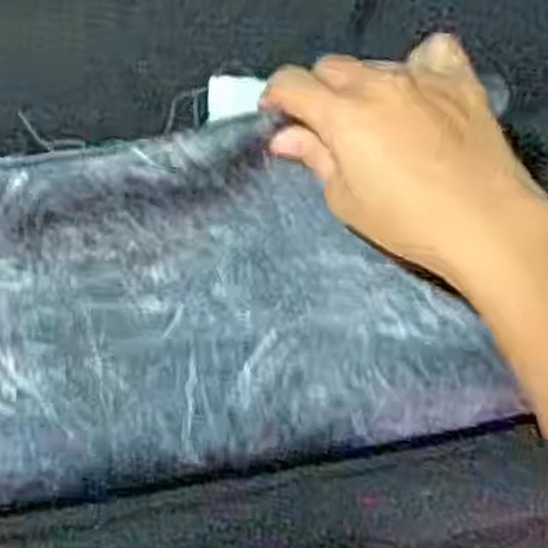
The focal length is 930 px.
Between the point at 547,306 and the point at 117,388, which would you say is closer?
the point at 547,306

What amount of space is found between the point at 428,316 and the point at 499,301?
0.056 metres

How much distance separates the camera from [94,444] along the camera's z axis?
1.385 feet

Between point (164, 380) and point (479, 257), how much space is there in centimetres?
14.9

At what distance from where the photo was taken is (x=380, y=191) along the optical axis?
40.9 cm

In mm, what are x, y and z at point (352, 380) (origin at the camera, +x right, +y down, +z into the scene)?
(36, 50, 439)

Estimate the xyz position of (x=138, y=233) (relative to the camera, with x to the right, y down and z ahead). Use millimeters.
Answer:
(-65, -19, 448)

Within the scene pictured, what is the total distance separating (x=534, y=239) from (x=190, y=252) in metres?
0.155

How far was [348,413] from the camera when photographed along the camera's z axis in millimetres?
440

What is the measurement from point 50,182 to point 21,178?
0.51 inches

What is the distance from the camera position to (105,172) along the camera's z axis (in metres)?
0.430

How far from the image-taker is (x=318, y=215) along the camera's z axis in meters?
0.456

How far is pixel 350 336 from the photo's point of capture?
441 mm

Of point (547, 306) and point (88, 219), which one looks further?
point (88, 219)

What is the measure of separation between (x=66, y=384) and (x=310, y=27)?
25.6cm

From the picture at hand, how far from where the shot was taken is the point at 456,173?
392mm

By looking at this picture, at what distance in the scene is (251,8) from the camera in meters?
0.549

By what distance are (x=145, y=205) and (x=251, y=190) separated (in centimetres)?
5.2

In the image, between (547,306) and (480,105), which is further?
(480,105)

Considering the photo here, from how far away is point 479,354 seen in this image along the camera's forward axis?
0.437 meters

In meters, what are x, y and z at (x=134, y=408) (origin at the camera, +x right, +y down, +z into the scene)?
(-0.065, 0.063, 0.427)
